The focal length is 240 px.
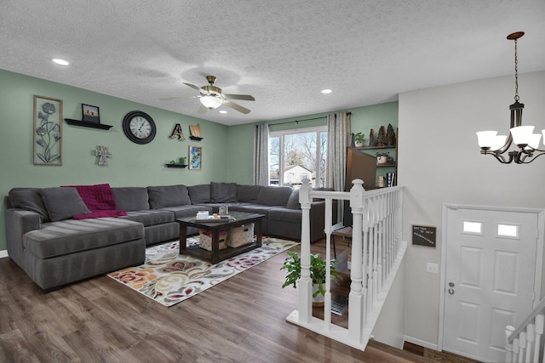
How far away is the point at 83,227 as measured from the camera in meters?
2.66

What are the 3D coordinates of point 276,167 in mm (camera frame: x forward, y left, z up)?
(5965, -94, 356)

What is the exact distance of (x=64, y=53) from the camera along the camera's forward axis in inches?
106

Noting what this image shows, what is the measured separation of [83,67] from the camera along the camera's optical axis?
304 centimetres

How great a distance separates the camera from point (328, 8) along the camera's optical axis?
1.89m

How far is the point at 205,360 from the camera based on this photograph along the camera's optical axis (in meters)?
1.50

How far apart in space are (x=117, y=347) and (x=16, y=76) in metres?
3.85

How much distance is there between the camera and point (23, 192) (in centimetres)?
310

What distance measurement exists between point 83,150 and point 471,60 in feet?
17.8

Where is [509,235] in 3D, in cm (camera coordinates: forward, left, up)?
(284, -278, -63)

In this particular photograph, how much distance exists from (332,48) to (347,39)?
0.67ft

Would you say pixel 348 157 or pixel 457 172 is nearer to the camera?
pixel 348 157

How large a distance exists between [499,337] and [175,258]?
4.05 meters

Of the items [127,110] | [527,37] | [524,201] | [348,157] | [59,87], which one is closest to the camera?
[348,157]

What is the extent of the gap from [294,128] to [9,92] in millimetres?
4648

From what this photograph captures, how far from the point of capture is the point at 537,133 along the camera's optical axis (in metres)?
2.79

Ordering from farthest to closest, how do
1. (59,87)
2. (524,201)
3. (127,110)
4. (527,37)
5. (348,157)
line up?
(127,110)
(59,87)
(524,201)
(527,37)
(348,157)

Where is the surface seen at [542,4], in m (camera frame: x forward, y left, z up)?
(1.75, -1.95, 1.27)

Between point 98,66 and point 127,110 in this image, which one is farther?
point 127,110

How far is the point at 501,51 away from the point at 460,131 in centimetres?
98

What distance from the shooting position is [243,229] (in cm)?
367

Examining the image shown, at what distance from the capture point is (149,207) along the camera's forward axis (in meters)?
4.48
